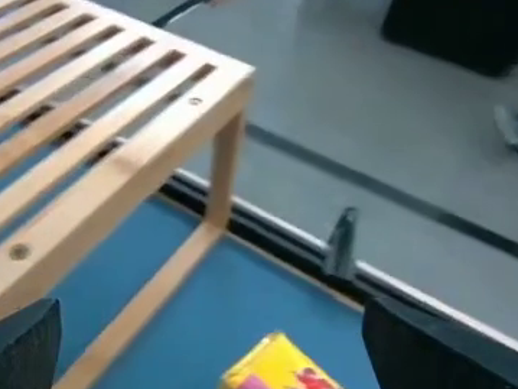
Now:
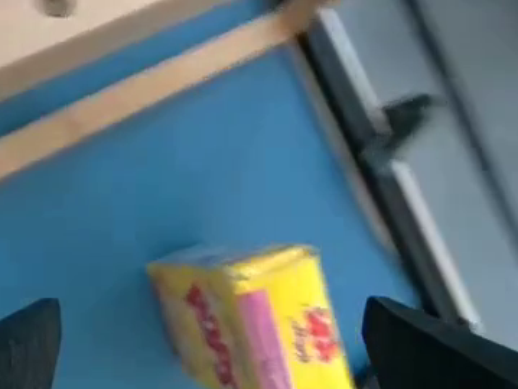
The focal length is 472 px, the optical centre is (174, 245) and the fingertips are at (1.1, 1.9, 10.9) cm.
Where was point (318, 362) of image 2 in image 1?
out of view
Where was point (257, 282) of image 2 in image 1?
[245, 372]
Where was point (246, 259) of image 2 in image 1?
[233, 363]
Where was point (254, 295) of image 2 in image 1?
[247, 382]
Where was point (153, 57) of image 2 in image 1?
[133, 288]
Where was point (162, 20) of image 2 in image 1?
[101, 231]
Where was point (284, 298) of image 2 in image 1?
[272, 373]
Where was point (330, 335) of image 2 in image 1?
[330, 387]
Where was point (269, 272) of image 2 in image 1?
[250, 362]
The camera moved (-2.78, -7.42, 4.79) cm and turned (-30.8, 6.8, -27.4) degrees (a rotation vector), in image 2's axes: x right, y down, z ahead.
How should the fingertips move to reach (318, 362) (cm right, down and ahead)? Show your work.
Same point in image 1: out of view, so can't triangulate
Depth: about 20.6 cm
Right of the camera = (x - centre x) * depth / focal length = (318 - 174) * 20.6 / 472 = 6.3 cm
Down from the camera = (y - centre y) * depth / focal length = (362 - 245) * 20.6 / 472 = 5.1 cm
From the fingertips = (right, down, depth) - fingertips = (6.3, 5.1, 20.6) - (1.1, 1.9, 10.9) = (5.2, 3.2, 9.7) cm
Between the fingers? no
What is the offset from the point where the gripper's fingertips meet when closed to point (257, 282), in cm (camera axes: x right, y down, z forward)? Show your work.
Same point in image 1: (245, 372)
Lens distortion: small
Corrected for the turn = (245, 372) rotated by (30.8, -6.8, 27.4) degrees = (184, 127)
Shift in y = 127 - 282 = -155 px
Pixels from centre = 127 - 245 = -118 px
Depth = (focal length * move down - pixels from centre * move ahead) / shift = (472 * (-7.42) - (-118) * 4.79) / (-155) = (-3502.24 - (-565.22)) / (-155) = -2937.02 / (-155) = 18.9 cm
Right of the camera = (x - centre x) * depth / focal length = (257 - 174) * 18.9 / 472 = 3.3 cm
Down from the camera = (y - centre y) * depth / focal length = (282 - 245) * 18.9 / 472 = 1.5 cm
From the fingertips = (right, down, depth) - fingertips = (3.3, 1.5, 18.9) - (1.1, 1.9, 10.9) = (2.2, -0.4, 8.0) cm
Between the fingers? no
